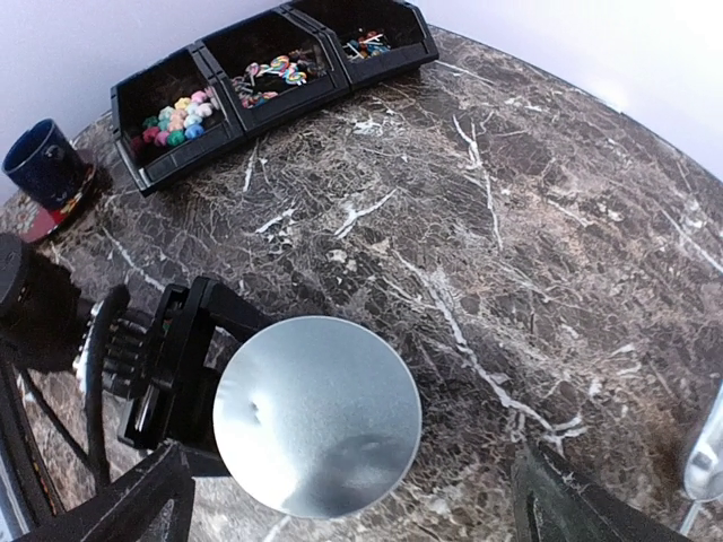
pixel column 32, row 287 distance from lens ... 0.162 m.
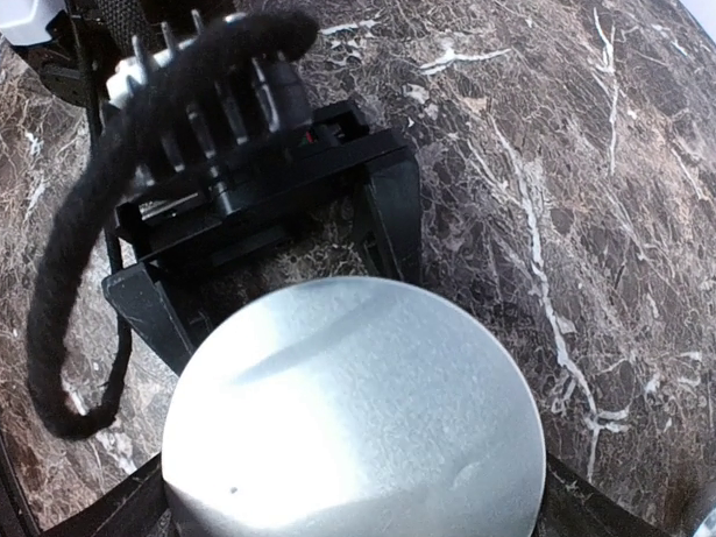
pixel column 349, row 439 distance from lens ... 0.076 m.
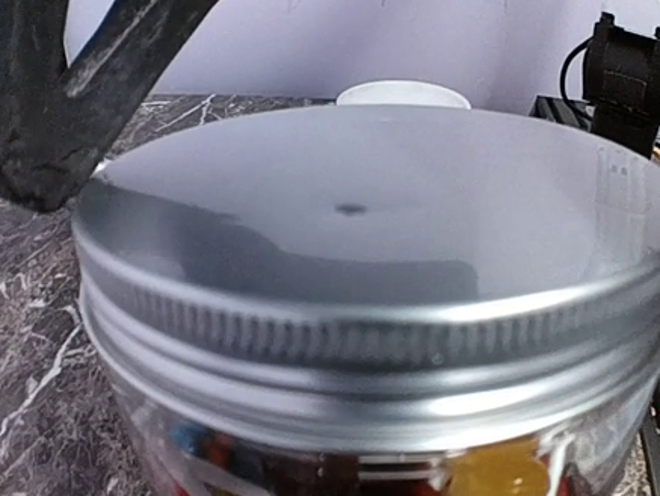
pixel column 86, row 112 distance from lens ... 0.065 m.
